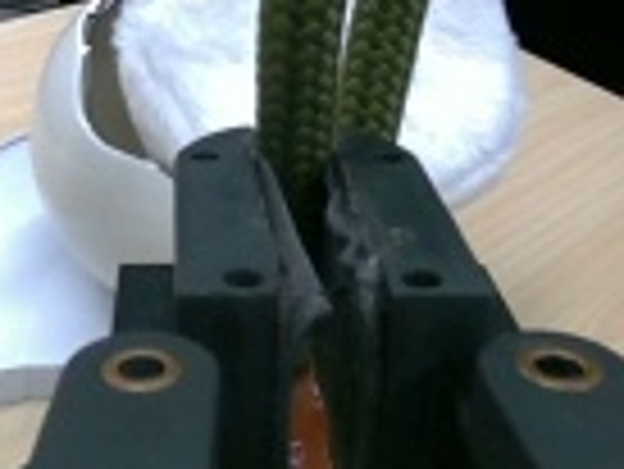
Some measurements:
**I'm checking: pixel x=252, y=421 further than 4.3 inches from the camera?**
No.

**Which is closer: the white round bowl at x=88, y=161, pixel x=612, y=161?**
white round bowl at x=88, y=161

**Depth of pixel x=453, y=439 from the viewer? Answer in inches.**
3.3

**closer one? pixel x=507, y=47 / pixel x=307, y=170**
pixel x=307, y=170

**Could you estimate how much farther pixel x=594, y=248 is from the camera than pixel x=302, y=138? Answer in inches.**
14.2

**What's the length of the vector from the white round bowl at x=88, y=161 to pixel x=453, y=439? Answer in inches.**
9.0

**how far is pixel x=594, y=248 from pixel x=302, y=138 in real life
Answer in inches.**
15.0

